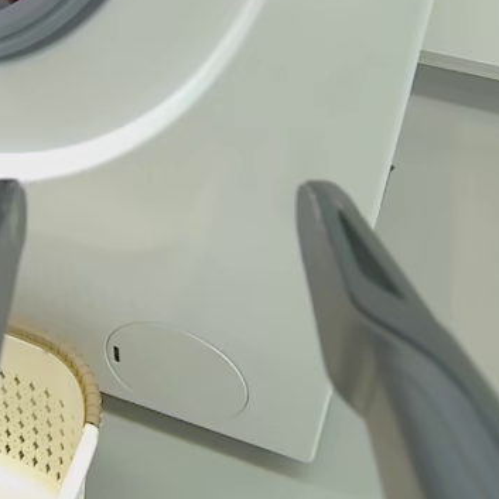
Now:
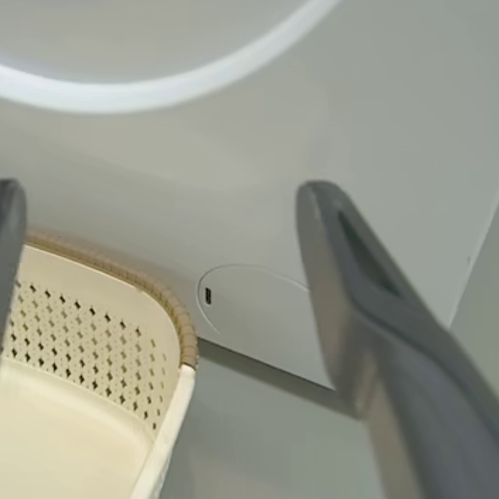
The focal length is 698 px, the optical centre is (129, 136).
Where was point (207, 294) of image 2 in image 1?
[115, 352]
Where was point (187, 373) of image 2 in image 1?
[90, 432]
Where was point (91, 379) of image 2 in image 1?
[4, 443]
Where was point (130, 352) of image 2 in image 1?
[40, 413]
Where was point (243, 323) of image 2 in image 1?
[151, 378]
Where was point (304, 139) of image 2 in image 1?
[193, 204]
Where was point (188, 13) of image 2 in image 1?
[84, 89]
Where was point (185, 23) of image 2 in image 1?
[82, 97]
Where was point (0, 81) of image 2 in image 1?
out of view
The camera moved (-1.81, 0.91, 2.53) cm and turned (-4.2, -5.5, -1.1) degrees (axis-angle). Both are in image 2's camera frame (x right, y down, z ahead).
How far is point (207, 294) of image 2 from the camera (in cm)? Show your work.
Same point in image 1: (115, 352)
Lens distortion: small
Corrected for the turn = (115, 352) rotated by (4.2, 5.5, 1.1) degrees = (178, 298)
Disparity in x = 178 - 207 = -29 px
Pixels from centre = 178 - 129 = 49 px
Depth = (focal length · move right - pixels from centre · move ahead) / disparity = (698 · (-1.81) - 49 · 2.53) / (-29) = (-1263.38 - 123.97) / (-29) = -1387.35 / (-29) = 47.8 cm
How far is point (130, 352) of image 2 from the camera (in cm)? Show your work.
Same point in image 1: (40, 413)
Lens distortion: small
Corrected for the turn = (40, 413) rotated by (4.2, 5.5, 1.1) degrees = (104, 352)
Disparity in x = 104 - 130 = -26 px
Pixels from centre = 104 - 129 = -25 px
Depth = (focal length · move right - pixels from centre · move ahead) / disparity = (698 · (-1.81) - (-25) · 2.53) / (-26) = (-1263.38 - (-63.25)) / (-26) = -1200.13 / (-26) = 46.2 cm
